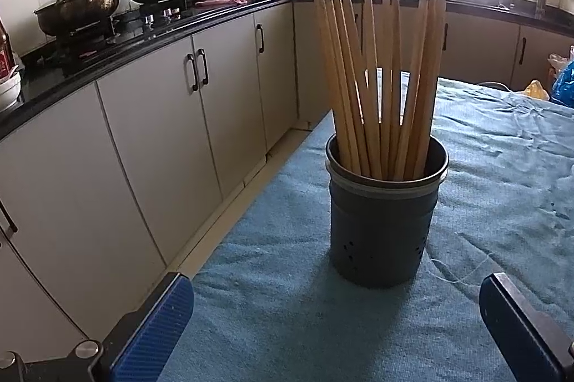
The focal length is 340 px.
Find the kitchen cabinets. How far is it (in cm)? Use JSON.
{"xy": [212, 116], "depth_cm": 115.8}
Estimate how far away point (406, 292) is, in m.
0.245
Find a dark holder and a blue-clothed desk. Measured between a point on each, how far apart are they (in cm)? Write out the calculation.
Dark holder: at (385, 219), depth ≈ 20.7 cm
Blue-clothed desk: at (563, 205), depth ≈ 32.5 cm
Difference in the image plane ≈ 22.7 cm
Depth difference = 32.5 - 20.7 = 11.8 cm
Straight-line distance = sqrt(difference in the image plane^2 + depth difference^2) = sqrt(22.7^2 + 11.8^2) = 25.6 cm
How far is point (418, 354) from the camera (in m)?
0.202
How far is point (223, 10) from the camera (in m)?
1.114
